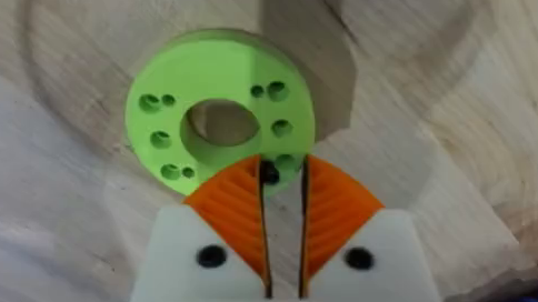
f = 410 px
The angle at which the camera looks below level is 56°.
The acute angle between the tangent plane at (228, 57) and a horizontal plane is 6°.
